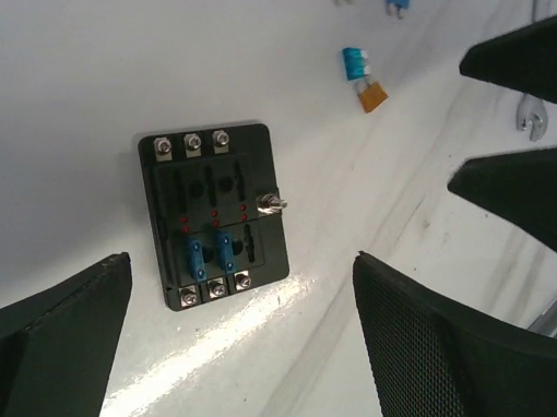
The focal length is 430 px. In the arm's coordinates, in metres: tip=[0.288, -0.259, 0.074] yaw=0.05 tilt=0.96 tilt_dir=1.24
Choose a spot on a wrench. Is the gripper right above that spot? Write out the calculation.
Wrench: pixel (533, 115)
Spot straight below the gripper: (170, 244)
Error right in the image ≈ 0.304 m
Error up in the image ≈ 0.091 m
Image right, in the arm's axes = (cos(yaw), sin(yaw)) = (cos(0.05), sin(0.05)) = (0.999, 0.050)
Image up, in the arm's axes = (-sin(yaw), cos(yaw)) = (-0.050, 0.999)
Move = error right * image right + error up * image up = 0.304 * (0.999, 0.050) + 0.091 * (-0.050, 0.999) = (0.299, 0.106) m
Goal = tip + move = (0.288, -0.259) + (0.299, 0.106) = (0.587, -0.153) m
Length of the move = sqrt(0.299^2 + 0.106^2) = 0.317 m
Lined up (within 0.02 m)? 0.317 >= 0.02, so no
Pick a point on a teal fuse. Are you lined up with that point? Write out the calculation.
Teal fuse: pixel (356, 66)
Spot straight below the gripper: (170, 244)
Error right in the image ≈ 0.119 m
Error up in the image ≈ 0.103 m
Image right, in the arm's axes = (cos(yaw), sin(yaw)) = (cos(0.05), sin(0.05)) = (0.999, 0.050)
Image up, in the arm's axes = (-sin(yaw), cos(yaw)) = (-0.050, 0.999)
Move = error right * image right + error up * image up = 0.119 * (0.999, 0.050) + 0.103 * (-0.050, 0.999) = (0.114, 0.109) m
Goal = tip + move = (0.288, -0.259) + (0.114, 0.109) = (0.402, -0.150) m
Length of the move = sqrt(0.114^2 + 0.109^2) = 0.158 m
Lined up (within 0.02 m)? 0.158 >= 0.02, so no
